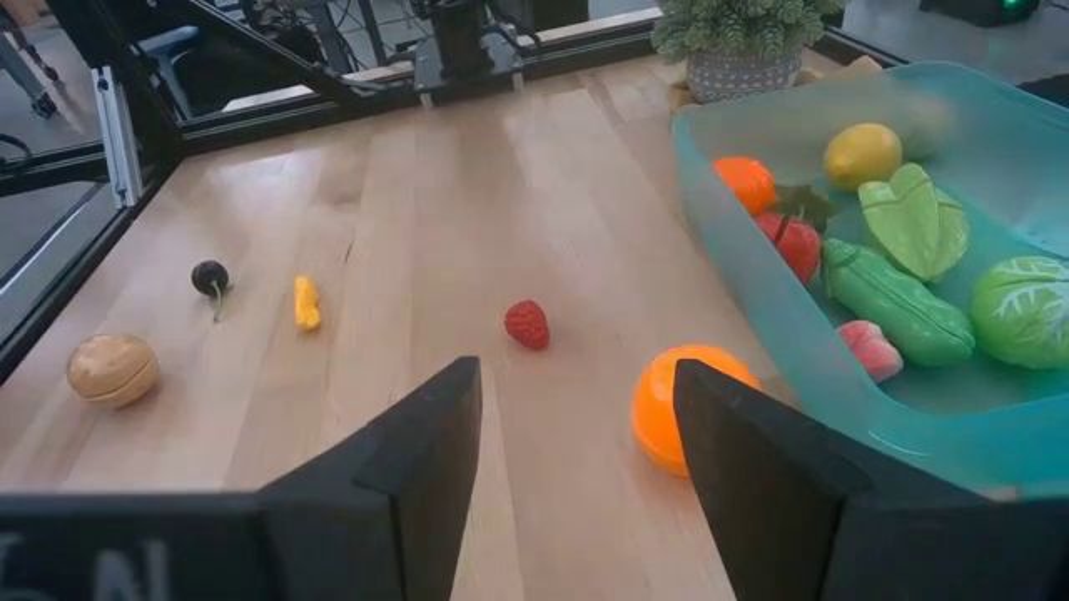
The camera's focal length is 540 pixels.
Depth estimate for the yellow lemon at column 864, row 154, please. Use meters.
0.340 meters
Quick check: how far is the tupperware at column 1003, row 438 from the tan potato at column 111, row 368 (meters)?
0.417 meters
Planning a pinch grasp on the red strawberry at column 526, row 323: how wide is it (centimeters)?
2.4 centimeters
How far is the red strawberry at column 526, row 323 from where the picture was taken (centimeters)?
30.3 centimeters
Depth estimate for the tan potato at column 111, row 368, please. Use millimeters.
304 millimeters
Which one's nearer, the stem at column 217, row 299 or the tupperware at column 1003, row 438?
The tupperware
